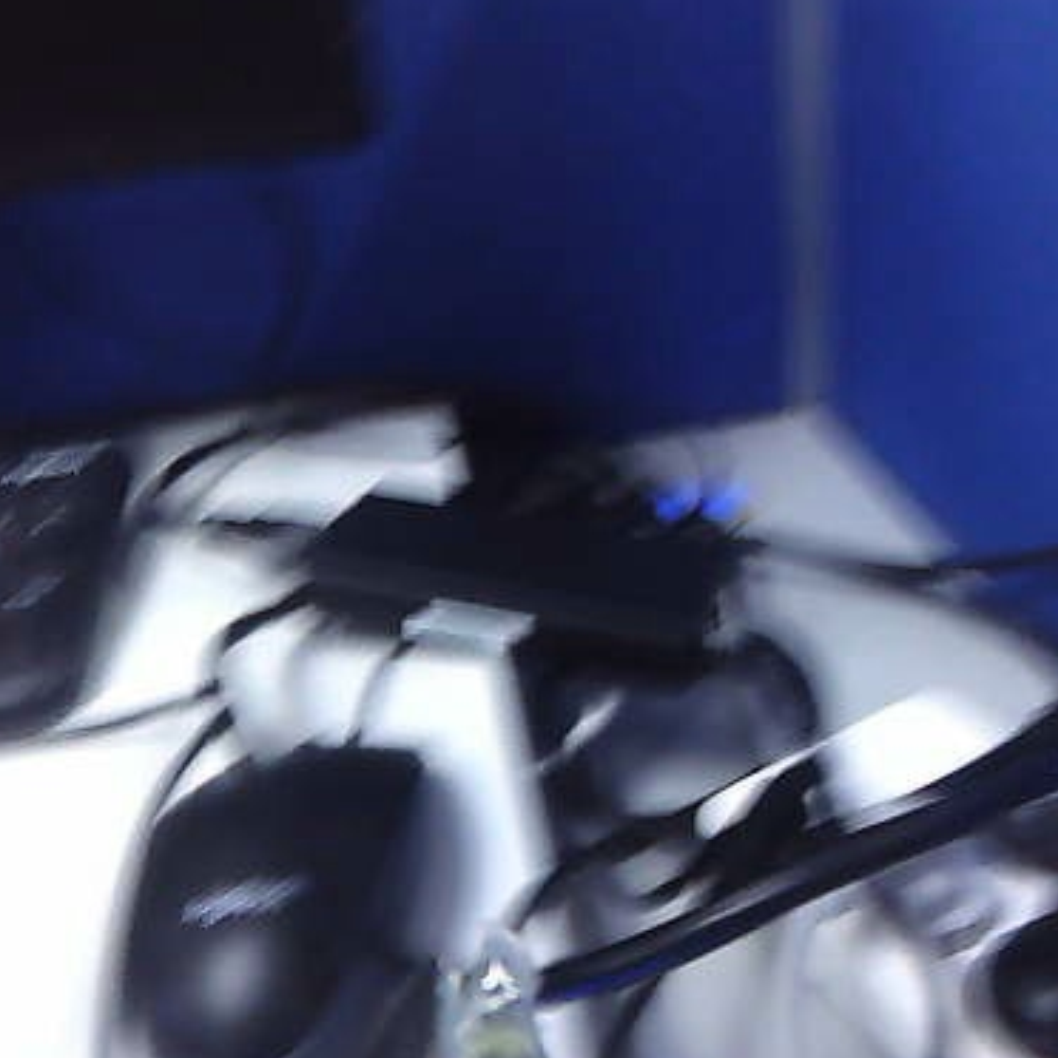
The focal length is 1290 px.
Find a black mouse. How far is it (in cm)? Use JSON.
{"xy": [265, 957], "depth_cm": 25.2}
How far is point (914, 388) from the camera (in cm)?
55.7
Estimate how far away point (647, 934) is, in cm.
19.9
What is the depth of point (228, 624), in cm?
40.1
